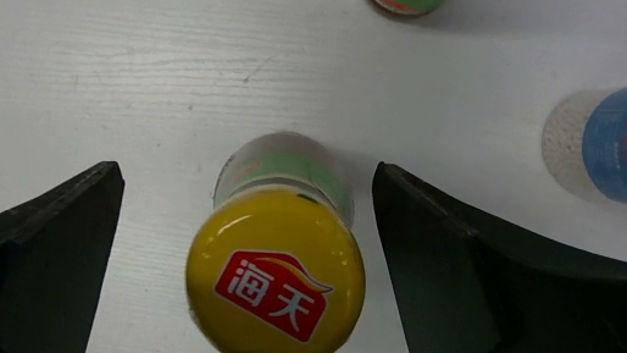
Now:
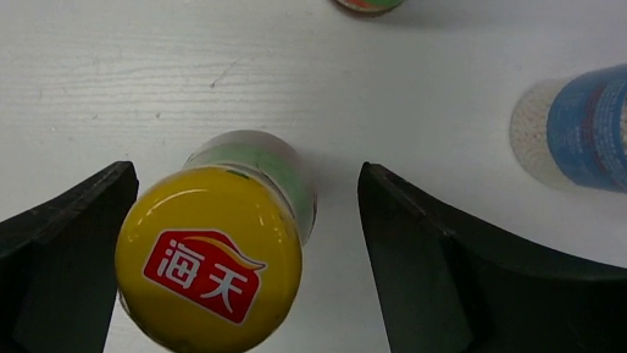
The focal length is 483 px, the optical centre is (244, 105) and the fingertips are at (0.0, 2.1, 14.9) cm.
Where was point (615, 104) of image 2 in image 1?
out of view
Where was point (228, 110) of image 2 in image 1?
[260, 105]
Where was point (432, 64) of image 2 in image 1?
[467, 68]
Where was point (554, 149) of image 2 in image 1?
[589, 162]
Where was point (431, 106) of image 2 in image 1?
[462, 111]
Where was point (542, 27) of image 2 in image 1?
[582, 36]
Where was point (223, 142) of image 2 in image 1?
[266, 148]
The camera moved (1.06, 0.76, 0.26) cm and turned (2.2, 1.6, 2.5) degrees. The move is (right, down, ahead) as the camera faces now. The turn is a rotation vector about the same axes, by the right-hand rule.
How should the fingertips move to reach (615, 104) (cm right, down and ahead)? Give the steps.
Match in image 1: out of view, so can't triangulate
Depth ≈ 17.8 cm
Right of the camera ≈ 13.9 cm
Down from the camera ≈ 0.0 cm
Offset = (right, down, depth) − fingertips = (13.9, 0.0, 17.8) − (0.0, 2.1, 14.9) = (13.9, -2.1, 2.9) cm
Between the fingers? no
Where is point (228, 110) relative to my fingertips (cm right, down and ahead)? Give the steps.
Match in image 1: (260, 105)
Lens distortion: small
Without the rotation = (260, 105) rotated by (-2.2, -1.6, -2.5) degrees = (247, 123)
Disparity in x = 247 − 228 = 19 px
Pixels from centre = 247 − 244 = 3 px
Depth = (focal length × move right − pixels from centre × move ahead) ÷ disparity = (483 × 1.06 − 3 × 0.26) ÷ 19 = (511.98 − 0.78) ÷ 19 = 511.2 ÷ 19 = 26.9 cm
Right of the camera = (x − centre x) × depth ÷ focal length = (228 − 244) × 26.9 ÷ 483 = -0.9 cm
Down from the camera = (y − centre y) × depth ÷ focal length = (110 − 105) × 26.9 ÷ 483 = 0.3 cm
Offset = (right, down, depth) − fingertips = (-0.9, 0.3, 26.9) − (0.0, 2.1, 14.9) = (-0.9, -1.8, 12.0) cm
Between the fingers? no
